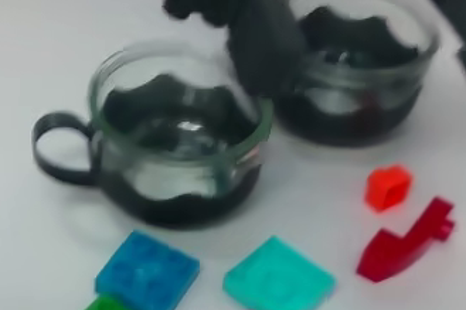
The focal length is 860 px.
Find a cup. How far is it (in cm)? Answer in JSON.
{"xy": [174, 133], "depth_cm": 38.8}
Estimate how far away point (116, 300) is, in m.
0.339
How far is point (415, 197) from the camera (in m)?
0.385
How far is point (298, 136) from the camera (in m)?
0.407
